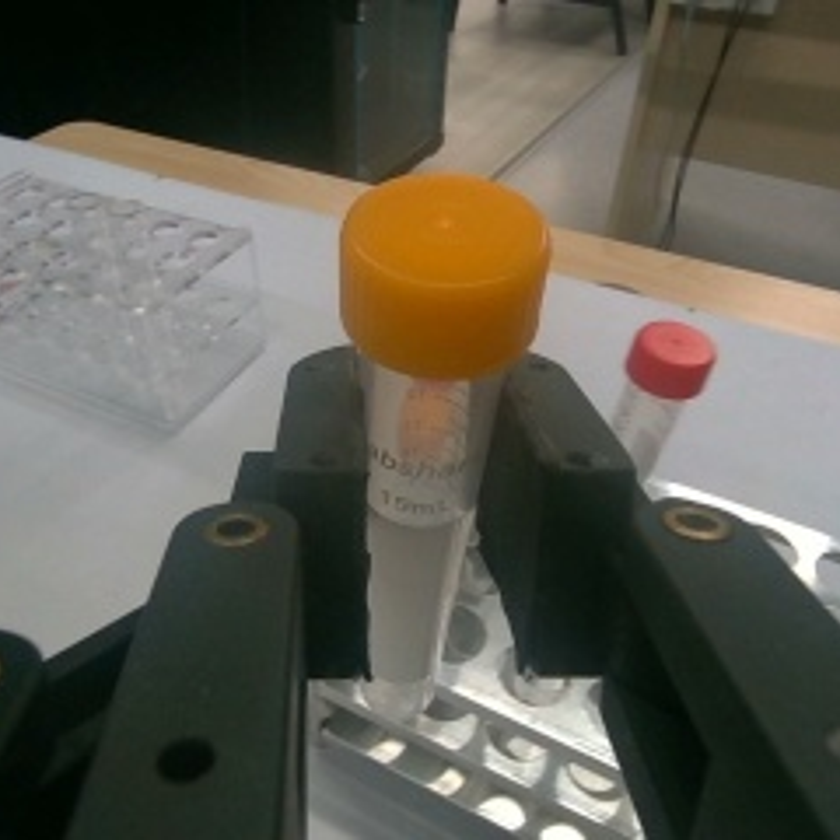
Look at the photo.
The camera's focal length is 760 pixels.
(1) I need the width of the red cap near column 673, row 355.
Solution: 0.02 metres
